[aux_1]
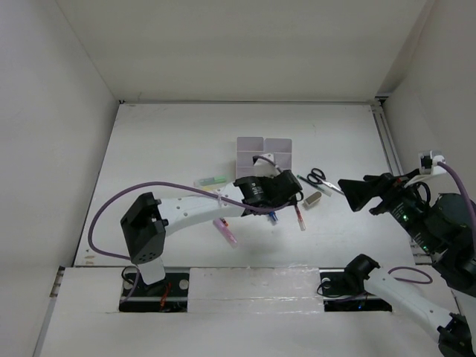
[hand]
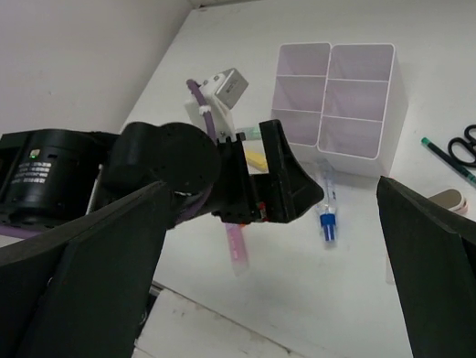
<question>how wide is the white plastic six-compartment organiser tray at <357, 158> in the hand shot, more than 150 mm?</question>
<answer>yes</answer>
